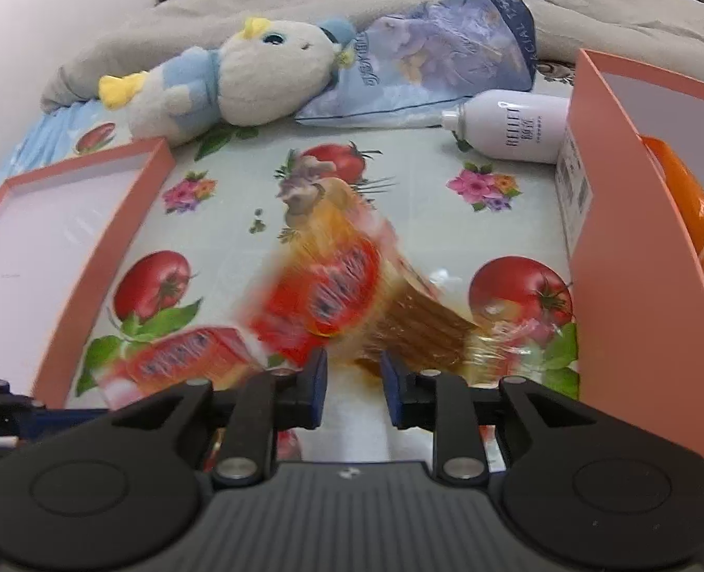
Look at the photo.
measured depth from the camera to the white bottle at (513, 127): 259 millimetres.
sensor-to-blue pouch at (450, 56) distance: 307 millimetres.
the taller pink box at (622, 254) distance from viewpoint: 142 millimetres.
